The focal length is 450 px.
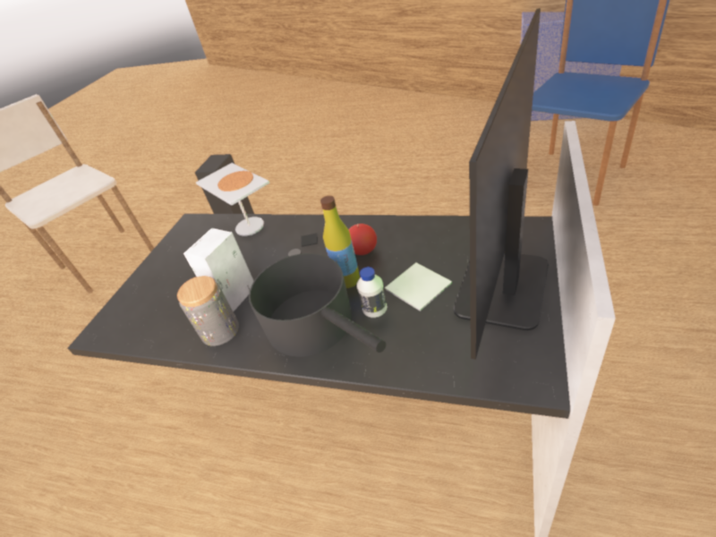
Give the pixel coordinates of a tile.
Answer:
(418, 285)

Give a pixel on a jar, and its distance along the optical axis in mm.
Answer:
(208, 310), 924 mm

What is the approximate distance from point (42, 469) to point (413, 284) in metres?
1.561

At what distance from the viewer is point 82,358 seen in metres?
2.011

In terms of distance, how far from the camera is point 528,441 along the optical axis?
139.9 centimetres

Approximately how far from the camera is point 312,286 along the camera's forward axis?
1.064m

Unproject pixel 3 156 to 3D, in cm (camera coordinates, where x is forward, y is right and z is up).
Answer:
(220.7, -174.6, 55.2)

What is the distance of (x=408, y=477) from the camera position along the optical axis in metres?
1.380

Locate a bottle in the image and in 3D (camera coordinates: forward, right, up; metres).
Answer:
[371,293], at (0.931, 0.029, -0.051)

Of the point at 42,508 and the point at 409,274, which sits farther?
the point at 42,508

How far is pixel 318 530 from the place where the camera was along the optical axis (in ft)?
4.307

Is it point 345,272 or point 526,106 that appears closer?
point 526,106

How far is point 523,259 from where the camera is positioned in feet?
3.340

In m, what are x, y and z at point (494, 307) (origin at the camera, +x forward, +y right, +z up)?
(0.930, 0.283, -0.081)

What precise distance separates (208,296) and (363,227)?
1.326ft

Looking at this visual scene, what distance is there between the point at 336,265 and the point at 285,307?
0.593 ft

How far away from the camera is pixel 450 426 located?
1.479m

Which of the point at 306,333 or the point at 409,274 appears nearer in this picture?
the point at 306,333

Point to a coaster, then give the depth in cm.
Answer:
[235,181], 121.4 cm

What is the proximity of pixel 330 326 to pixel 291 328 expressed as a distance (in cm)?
8.2

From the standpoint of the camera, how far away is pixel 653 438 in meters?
1.341
